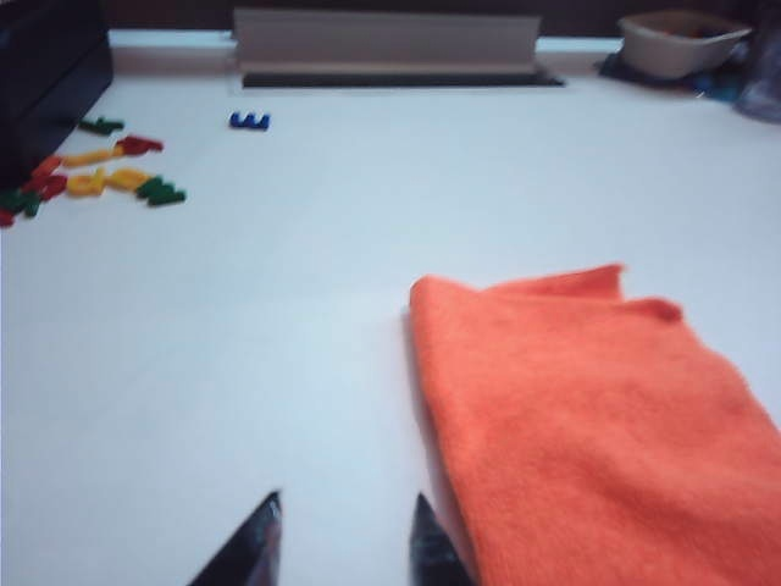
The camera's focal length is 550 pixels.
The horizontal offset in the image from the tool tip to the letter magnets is 18.5 cm to the left.
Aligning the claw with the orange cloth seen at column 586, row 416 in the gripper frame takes 8.8 cm to the right and 8.3 cm down.
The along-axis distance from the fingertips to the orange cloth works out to 12.0 cm.
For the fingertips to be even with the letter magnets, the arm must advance 31.8 cm.
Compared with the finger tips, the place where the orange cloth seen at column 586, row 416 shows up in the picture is higher.
